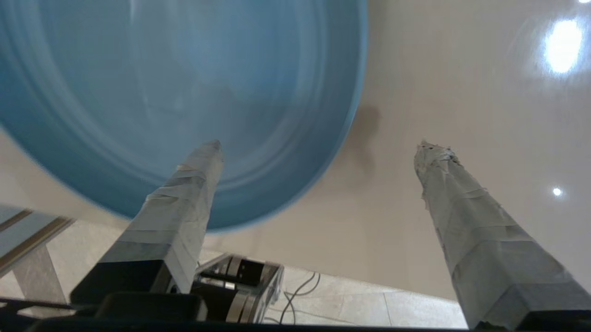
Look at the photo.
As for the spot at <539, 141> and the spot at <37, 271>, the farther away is the spot at <37, 271>.
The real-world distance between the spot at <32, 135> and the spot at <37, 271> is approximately 94.2 inches.
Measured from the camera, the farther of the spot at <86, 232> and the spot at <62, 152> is the spot at <86, 232>.
